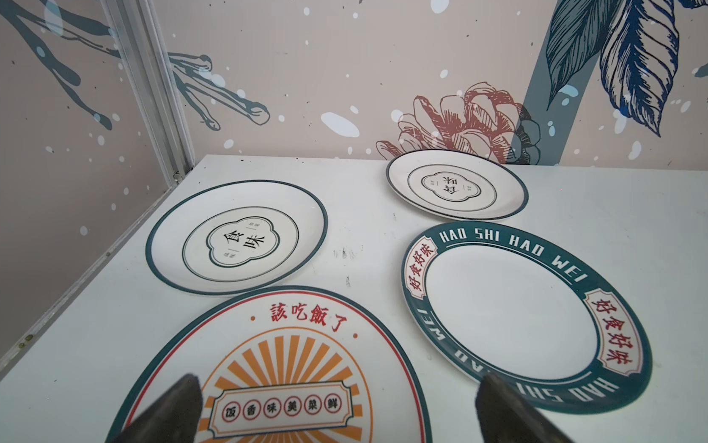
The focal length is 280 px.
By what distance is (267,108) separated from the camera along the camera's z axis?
0.44 meters

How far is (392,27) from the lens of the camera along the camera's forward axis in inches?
15.52

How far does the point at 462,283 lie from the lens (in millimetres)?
269

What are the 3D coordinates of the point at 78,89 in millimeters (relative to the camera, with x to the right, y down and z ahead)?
(-312, -139, 304)

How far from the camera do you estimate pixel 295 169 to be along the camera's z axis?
0.44 meters

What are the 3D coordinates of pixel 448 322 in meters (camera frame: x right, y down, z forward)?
(0.075, 0.076, 0.235)

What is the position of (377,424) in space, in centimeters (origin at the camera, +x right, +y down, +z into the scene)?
(1.4, 11.7, 17.6)

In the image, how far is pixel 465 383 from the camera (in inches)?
8.09

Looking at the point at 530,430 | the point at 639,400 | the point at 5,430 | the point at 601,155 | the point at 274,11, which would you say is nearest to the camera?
the point at 530,430

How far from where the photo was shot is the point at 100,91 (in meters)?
0.33

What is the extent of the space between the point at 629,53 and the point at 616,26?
46mm

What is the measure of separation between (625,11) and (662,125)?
190mm

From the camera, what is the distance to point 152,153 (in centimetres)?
42.8

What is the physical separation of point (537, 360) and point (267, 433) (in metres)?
0.19

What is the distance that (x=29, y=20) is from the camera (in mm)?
254

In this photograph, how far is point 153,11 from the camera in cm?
36.9

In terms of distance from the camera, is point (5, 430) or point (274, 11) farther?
point (274, 11)

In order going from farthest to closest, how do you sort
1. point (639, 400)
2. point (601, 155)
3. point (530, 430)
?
point (601, 155) > point (639, 400) > point (530, 430)

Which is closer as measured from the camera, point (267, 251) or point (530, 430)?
point (530, 430)

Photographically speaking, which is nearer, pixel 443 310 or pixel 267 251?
pixel 443 310

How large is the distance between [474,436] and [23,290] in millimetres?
403

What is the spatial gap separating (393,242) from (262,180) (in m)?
0.19

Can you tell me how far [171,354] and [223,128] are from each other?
1.185ft
